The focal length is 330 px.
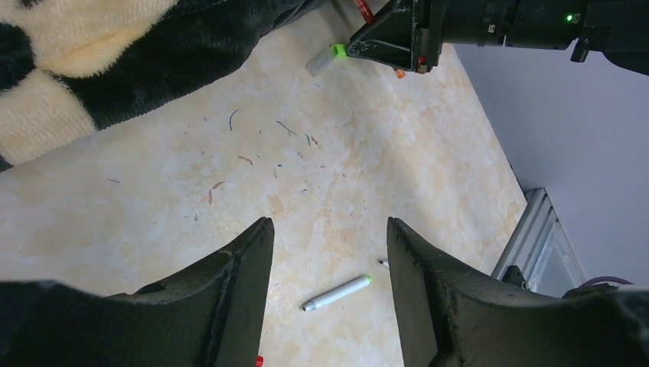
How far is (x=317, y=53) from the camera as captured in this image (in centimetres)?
36.1

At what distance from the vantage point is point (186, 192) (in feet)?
0.84

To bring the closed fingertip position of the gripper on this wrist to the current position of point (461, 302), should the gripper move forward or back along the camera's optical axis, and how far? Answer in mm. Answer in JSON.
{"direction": "back", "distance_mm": 84}

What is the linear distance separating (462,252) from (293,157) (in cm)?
28.2

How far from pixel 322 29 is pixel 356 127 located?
11.7cm

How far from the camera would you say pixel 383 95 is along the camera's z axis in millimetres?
413

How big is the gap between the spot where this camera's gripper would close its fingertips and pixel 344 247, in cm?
19.3

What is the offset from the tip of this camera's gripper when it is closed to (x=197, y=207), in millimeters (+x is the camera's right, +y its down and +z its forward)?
(-103, -1, 109)

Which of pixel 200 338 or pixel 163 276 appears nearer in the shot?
pixel 200 338

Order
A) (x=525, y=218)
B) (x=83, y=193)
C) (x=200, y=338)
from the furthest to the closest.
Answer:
(x=525, y=218) → (x=83, y=193) → (x=200, y=338)

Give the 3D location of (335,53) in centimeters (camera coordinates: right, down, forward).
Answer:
(0.6, -14.7, 37.5)

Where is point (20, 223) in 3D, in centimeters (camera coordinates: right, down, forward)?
(-18.5, 2.4, 19.6)

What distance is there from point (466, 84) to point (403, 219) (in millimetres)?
289

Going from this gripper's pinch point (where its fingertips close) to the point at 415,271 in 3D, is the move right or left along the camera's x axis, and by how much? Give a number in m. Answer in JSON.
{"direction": "right", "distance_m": 0.026}

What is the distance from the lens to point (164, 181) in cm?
24.7

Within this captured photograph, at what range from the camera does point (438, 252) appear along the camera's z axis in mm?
102

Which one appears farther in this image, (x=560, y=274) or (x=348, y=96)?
(x=560, y=274)

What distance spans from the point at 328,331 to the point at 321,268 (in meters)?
0.06

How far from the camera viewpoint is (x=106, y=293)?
21.4 centimetres

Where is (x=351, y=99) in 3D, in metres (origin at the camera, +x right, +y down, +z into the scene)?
(0.025, -0.096, 0.380)

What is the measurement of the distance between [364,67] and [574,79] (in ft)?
1.21

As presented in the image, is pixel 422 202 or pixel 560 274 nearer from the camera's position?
pixel 422 202

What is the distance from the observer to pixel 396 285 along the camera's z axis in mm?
128

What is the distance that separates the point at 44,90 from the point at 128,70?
0.103 feet

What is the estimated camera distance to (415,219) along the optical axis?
1.339 ft

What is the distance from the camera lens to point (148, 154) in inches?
9.60

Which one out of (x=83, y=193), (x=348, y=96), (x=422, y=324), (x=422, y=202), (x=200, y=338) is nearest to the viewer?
(x=200, y=338)
